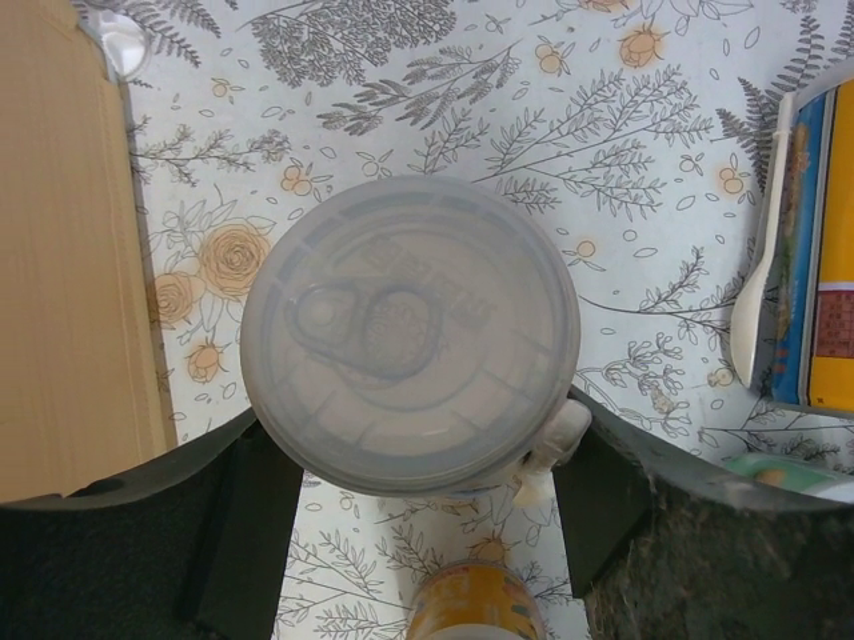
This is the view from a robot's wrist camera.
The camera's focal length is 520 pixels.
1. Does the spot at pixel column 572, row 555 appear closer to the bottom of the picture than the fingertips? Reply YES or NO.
YES
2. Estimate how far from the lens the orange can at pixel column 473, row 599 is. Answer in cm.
20.9
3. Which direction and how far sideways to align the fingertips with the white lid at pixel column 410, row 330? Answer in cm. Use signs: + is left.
0.3
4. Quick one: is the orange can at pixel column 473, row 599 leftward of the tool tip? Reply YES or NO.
NO
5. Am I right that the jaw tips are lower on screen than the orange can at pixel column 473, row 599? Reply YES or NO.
NO
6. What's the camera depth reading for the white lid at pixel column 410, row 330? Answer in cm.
10.2
